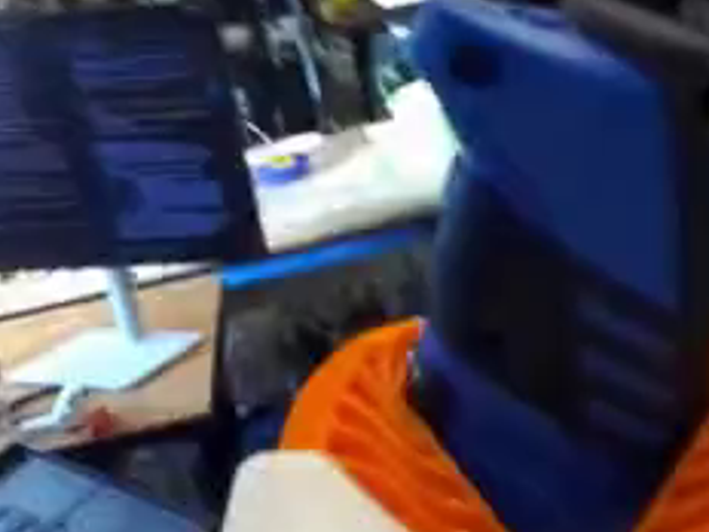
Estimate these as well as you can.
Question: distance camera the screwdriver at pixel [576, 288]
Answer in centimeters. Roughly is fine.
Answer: It's 16 centimeters away.

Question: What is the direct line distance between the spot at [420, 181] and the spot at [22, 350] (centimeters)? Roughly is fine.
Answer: Straight line: 110 centimeters.

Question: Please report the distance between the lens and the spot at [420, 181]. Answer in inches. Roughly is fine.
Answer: 111 inches, roughly.

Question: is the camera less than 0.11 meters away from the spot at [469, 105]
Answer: No

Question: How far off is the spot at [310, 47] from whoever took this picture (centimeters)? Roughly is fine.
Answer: 505 centimeters, roughly.

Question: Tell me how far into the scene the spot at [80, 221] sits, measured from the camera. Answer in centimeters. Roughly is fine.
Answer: Somewhere near 186 centimeters.

